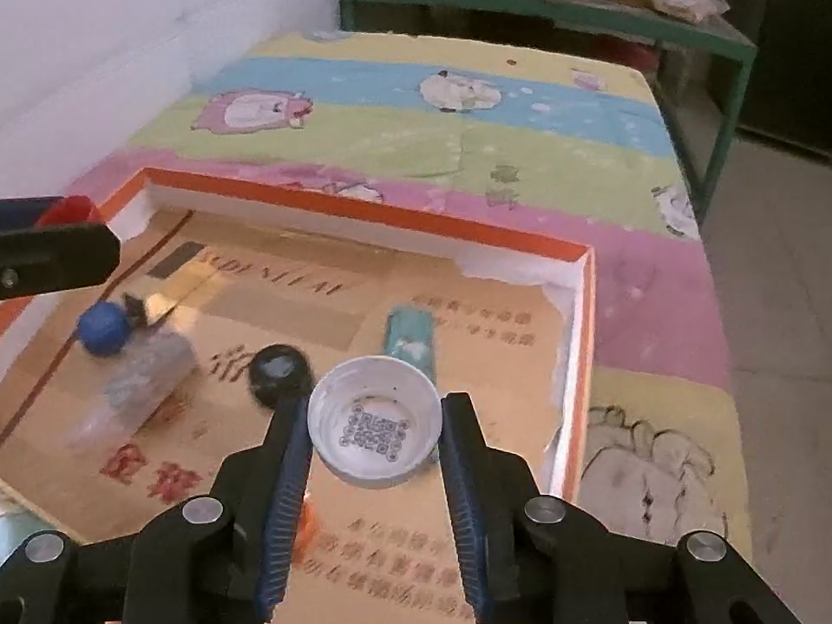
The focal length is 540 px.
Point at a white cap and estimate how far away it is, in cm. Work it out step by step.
Pixel: (371, 412)
Edge pixels: (375, 356), (375, 487)
Size in the image = 487 - 356 = 131 px
Real size ≈ 3.1 cm
Distance = focal length · real size / size in the image = 540 · 3.1 / 131 = 12.8 cm
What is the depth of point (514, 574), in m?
0.069
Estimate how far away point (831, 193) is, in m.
1.379
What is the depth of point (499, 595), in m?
0.065
